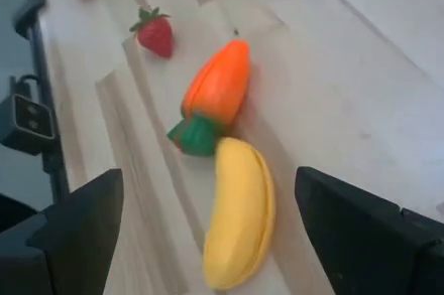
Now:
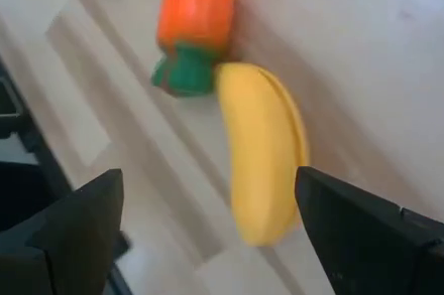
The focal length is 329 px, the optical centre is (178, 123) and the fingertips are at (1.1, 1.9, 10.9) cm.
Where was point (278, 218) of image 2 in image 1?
[234, 267]
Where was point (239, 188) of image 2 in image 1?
[213, 236]
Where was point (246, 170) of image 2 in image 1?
[221, 217]
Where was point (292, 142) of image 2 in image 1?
[262, 208]
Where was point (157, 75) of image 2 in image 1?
[173, 130]
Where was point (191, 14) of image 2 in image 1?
[210, 93]
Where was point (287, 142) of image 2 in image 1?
[259, 207]
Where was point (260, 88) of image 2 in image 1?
[249, 161]
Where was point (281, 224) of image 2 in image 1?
[236, 272]
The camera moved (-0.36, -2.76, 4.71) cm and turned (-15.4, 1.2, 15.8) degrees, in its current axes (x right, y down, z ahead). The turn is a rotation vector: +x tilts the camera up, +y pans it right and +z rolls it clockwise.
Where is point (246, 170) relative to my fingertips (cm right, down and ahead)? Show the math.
In image 1: (221, 217)
Lens distortion: small
Without the rotation = (221, 217) rotated by (15.4, -1.2, -15.8) degrees = (224, 113)
Shift in y = 113 − 170 = -57 px
Pixels from centre = 113 − 123 = -10 px
Depth = (focal length × move down − pixels from centre × move ahead) / shift = (329 × (-2.76) − (-10) × 4.71) / (-57) = (-908.04 − (-47.1)) / (-57) = -860.94 / (-57) = 15.1 cm
Right of the camera = (x − centre x) × depth / focal length = (246 − 178) × 15.1 / 329 = 3.1 cm
Down from the camera = (y − centre y) × depth / focal length = (170 − 123) × 15.1 / 329 = 2.2 cm
From the fingertips = (right, down, depth) − fingertips = (3.1, 2.2, 15.1) − (1.1, 1.9, 10.9) = (2.0, 0.3, 4.2) cm
Between the fingers? no
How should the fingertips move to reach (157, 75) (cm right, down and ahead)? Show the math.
In image 1: (173, 130)
Lens distortion: small
Without the rotation = (173, 130) rotated by (15.4, -1.2, -15.8) degrees = (156, 43)
Shift in y = 43 − 75 = -32 px
Pixels from centre = 43 − 123 = -80 px
Depth = (focal length × move down − pixels from centre × move ahead) / shift = (329 × (-2.76) − (-80) × 4.71) / (-32) = (-908.04 − (-376.8)) / (-32) = -531.24 / (-32) = 16.6 cm
Right of the camera = (x − centre x) × depth / focal length = (157 − 178) × 16.6 / 329 = -1.1 cm
Down from the camera = (y − centre y) × depth / focal length = (75 − 123) × 16.6 / 329 = -2.4 cm
From the fingertips = (right, down, depth) − fingertips = (-1.1, -2.4, 16.6) − (1.1, 1.9, 10.9) = (-2.2, -4.3, 5.7) cm
Between the fingers? no
